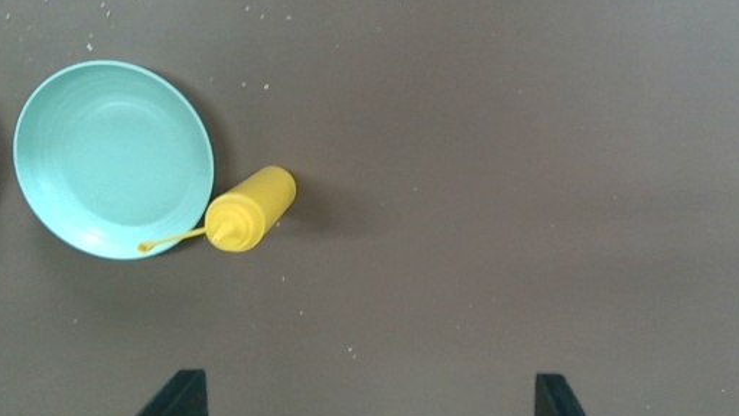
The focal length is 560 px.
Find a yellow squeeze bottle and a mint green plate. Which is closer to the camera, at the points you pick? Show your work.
Yellow squeeze bottle: pixel (247, 210), depth ≈ 43.2 cm
Mint green plate: pixel (113, 158), depth ≈ 56.9 cm
Depths: 43.2 < 56.9
Closer: yellow squeeze bottle
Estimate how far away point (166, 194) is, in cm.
57.5
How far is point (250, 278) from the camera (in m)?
0.60
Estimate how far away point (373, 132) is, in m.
0.57
